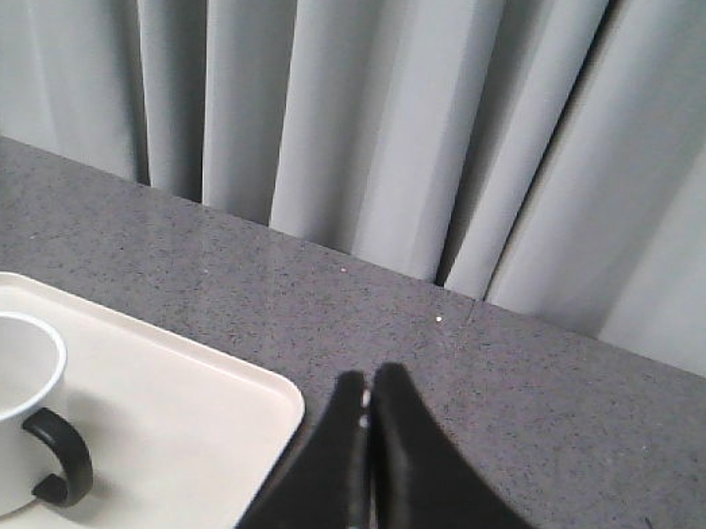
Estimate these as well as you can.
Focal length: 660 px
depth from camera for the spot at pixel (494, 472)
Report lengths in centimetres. about 48.7 cm
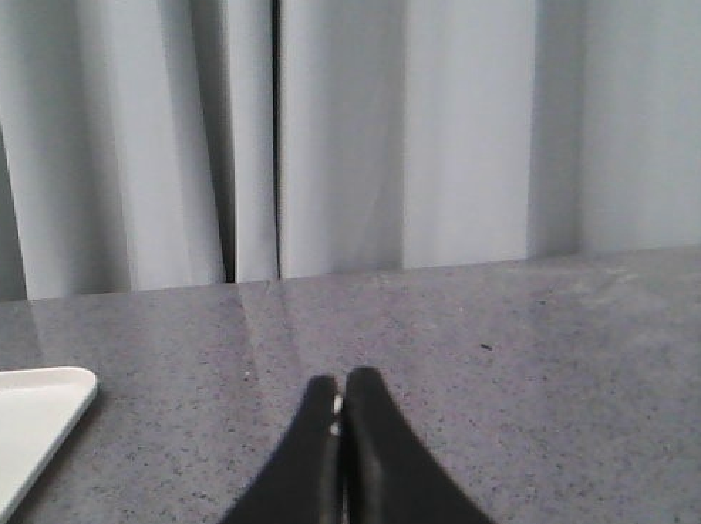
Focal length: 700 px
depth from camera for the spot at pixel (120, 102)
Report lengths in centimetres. about 62.9 cm
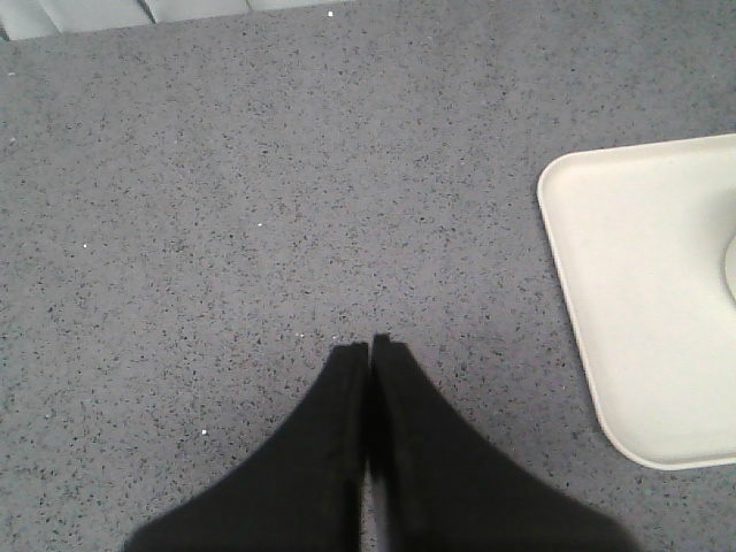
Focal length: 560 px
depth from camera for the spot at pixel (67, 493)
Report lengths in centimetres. about 35.1 cm
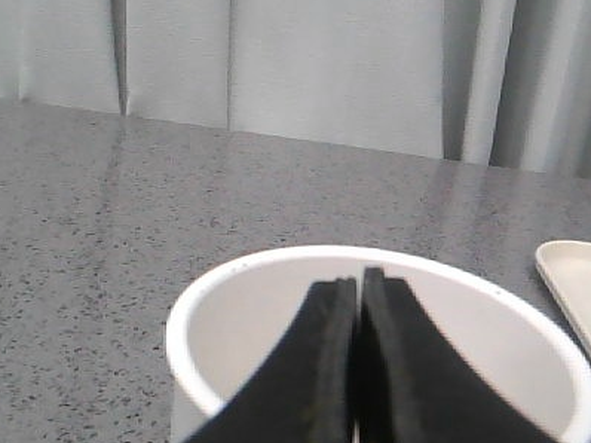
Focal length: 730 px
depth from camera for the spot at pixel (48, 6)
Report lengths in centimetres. about 60.1 cm
